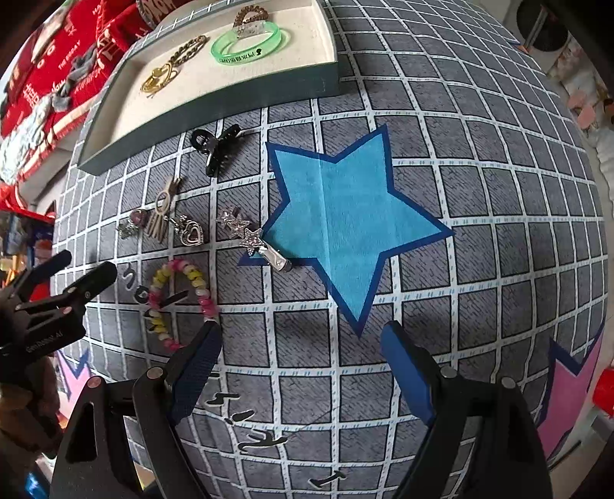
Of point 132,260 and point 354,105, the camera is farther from point 132,260.
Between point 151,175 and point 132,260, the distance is 8.0 centimeters.
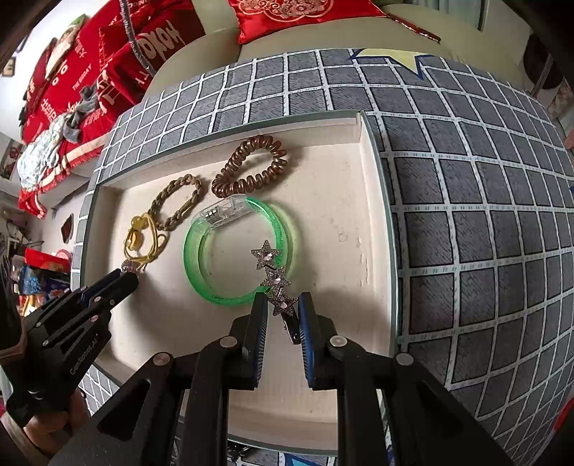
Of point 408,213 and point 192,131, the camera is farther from point 192,131.
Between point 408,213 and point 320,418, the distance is 15.5 centimeters.
